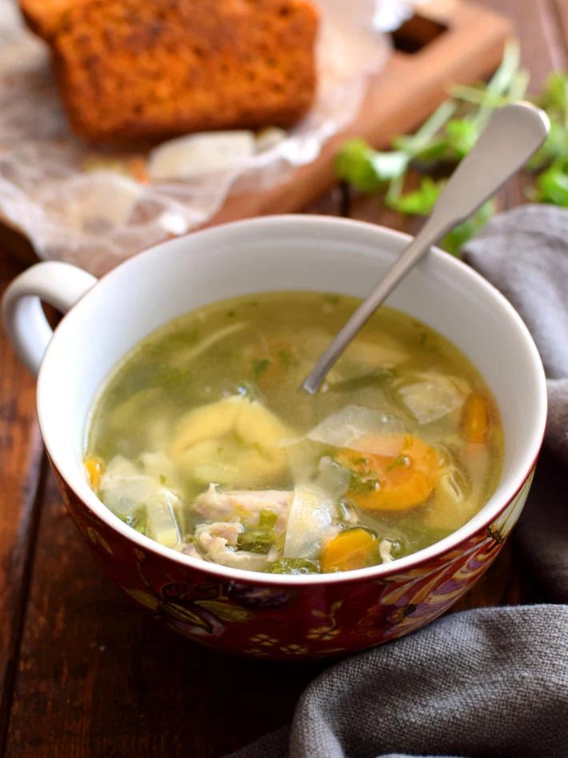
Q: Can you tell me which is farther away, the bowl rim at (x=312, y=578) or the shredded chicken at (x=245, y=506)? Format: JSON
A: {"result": "shredded chicken"}
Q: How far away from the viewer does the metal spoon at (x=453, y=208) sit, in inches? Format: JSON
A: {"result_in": 14.7}
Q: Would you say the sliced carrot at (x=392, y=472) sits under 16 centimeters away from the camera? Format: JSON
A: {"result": false}
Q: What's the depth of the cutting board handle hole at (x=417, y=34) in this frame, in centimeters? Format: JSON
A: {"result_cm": 58.6}
